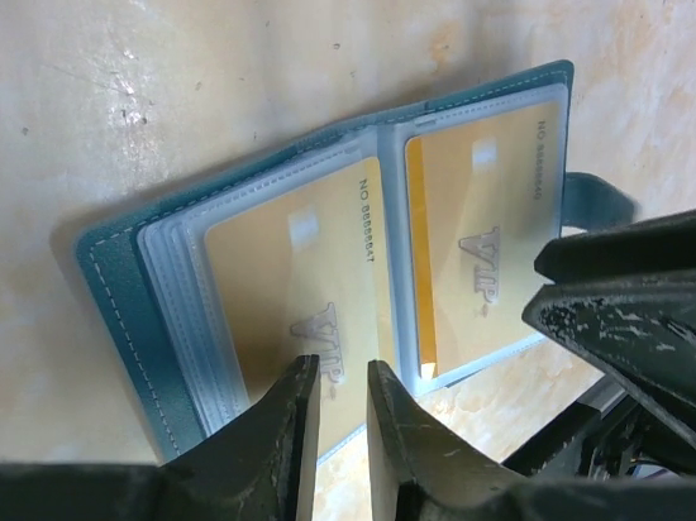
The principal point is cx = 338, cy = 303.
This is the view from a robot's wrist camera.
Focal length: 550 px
Describe the gold credit card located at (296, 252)'s position with the gripper's fingertips as the reference point: three values x, y, z in millimetres, camera axes x right, y up, z backward.
(-10, 32, 13)
